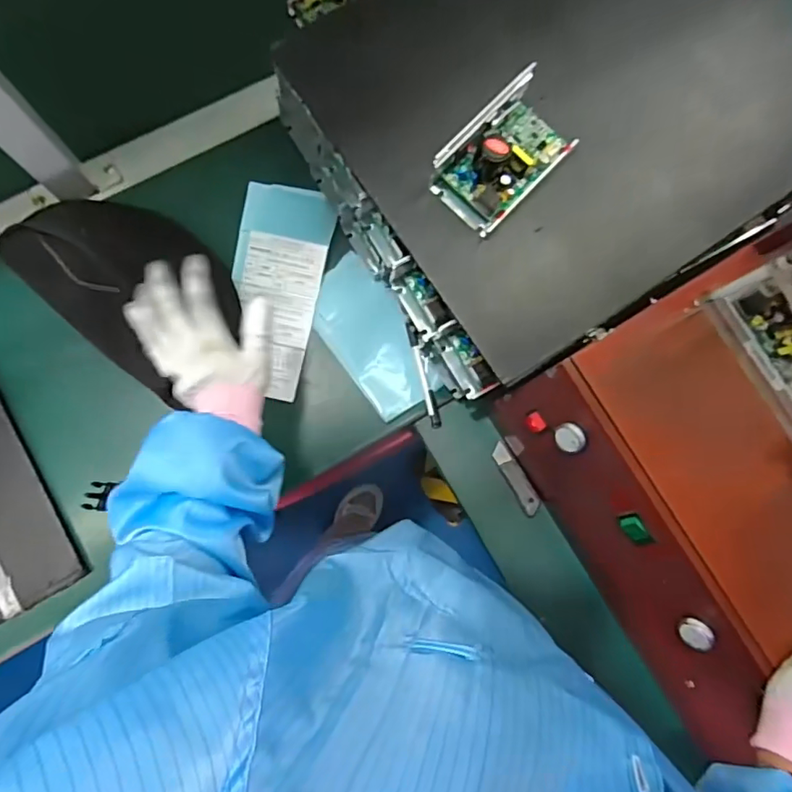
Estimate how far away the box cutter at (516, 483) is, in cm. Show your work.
Opposite edges: (496, 444), (536, 514)
Real span across the view ≈ 8.8 cm
Span in pixels = √((536 − 496)² + (514 − 444)²) = 81 px
Focal length ≈ 530 px
Distance from the camera = focal length × real span / span in pixels = 530 × 8.8 / 81 = 57.6 cm
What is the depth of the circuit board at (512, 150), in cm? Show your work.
Opposite edges: (533, 76), (430, 180)
Real span across the view ≈ 12.9 cm
Span in pixels = √((533 − 430)² + (180 − 76)²) = 146 px
Distance from the camera = focal length × real span / span in pixels = 530 × 12.9 / 146 = 46.8 cm
